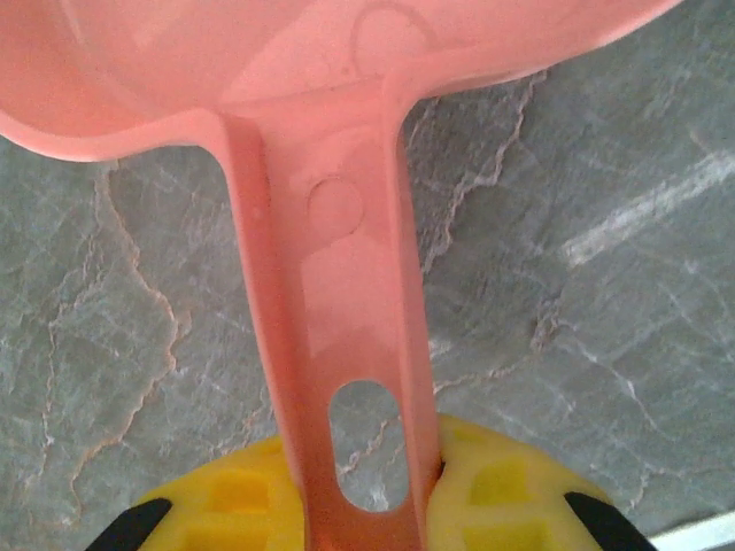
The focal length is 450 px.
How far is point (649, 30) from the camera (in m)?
0.085
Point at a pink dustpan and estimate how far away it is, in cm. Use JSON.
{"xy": [95, 100], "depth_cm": 9.6}
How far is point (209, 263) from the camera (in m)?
0.122
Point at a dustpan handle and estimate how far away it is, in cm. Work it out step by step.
Pixel: (317, 175)
Edge pixels: (259, 342), (423, 316)
Apparent span = √((423 − 259)² + (342 − 316)²) = 166 px
True span ≈ 2.5 cm
Distance = focal length × true span / apparent span = 450 × 2.5 / 166 = 6.8 cm
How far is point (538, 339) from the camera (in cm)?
11.0
